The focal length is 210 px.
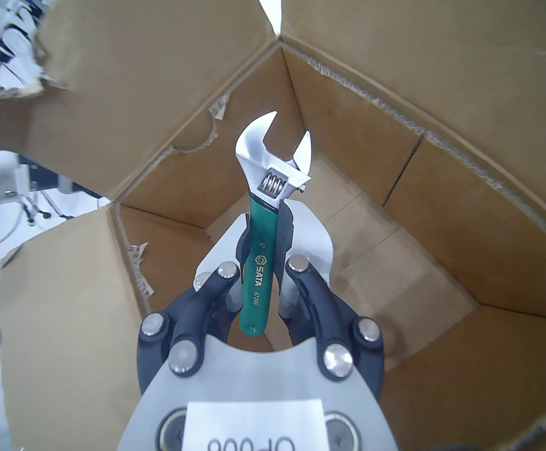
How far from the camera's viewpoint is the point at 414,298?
34.2 cm

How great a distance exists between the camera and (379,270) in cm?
36.7

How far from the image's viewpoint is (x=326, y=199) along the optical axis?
0.417 metres

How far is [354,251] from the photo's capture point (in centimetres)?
38.5

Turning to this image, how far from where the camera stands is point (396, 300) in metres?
0.349

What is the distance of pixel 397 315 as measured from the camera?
344 millimetres

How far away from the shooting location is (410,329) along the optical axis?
334mm

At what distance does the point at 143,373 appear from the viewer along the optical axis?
0.212 feet
